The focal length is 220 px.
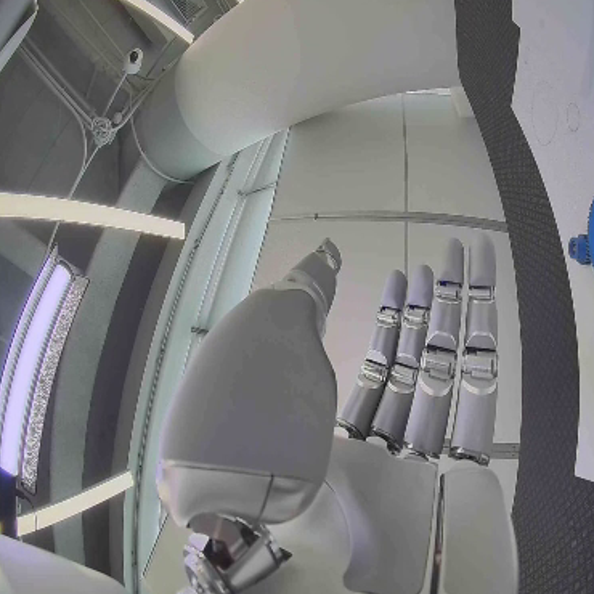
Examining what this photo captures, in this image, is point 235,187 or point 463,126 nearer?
point 463,126

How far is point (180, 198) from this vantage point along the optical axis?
194.6 centimetres

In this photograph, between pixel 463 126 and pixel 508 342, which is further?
pixel 463 126

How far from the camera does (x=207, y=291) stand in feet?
6.788

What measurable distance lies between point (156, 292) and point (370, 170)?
1.754 metres

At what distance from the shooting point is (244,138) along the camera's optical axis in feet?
4.565

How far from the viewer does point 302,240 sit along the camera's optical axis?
4.384 feet

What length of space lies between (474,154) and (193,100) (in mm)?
1749

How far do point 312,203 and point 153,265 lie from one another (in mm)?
1400

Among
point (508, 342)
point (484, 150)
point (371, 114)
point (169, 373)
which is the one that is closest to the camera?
point (508, 342)

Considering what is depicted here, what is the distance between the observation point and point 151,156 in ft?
5.106

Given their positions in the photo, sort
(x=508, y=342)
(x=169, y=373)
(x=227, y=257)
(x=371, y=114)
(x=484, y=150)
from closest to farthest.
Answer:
(x=508, y=342)
(x=484, y=150)
(x=371, y=114)
(x=169, y=373)
(x=227, y=257)

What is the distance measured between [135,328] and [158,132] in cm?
126.4

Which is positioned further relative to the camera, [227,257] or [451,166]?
[227,257]

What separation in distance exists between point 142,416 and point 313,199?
184.3cm

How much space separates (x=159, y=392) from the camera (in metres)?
1.609

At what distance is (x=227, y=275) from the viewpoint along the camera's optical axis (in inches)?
81.48

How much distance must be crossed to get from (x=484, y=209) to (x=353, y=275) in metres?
0.750

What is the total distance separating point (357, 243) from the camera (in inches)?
44.87

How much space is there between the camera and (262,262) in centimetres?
145.6

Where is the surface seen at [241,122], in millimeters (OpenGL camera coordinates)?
(-383, 915, -1274)

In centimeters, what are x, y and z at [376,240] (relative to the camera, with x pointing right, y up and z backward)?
(41.1, 24.3, -108.7)

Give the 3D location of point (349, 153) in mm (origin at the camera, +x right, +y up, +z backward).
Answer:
(329, 771, -1324)
